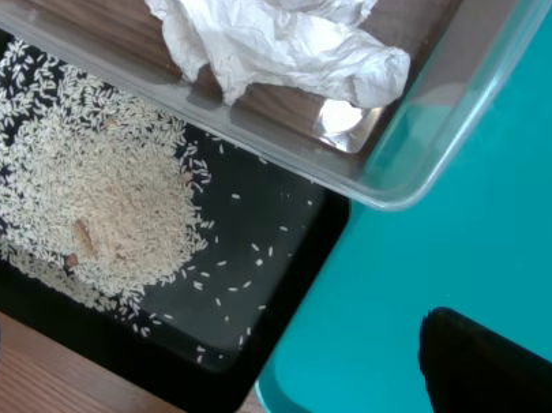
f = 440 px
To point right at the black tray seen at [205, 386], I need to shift 5 mm left and 211 mm down.
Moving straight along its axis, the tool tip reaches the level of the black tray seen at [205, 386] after 148 mm.
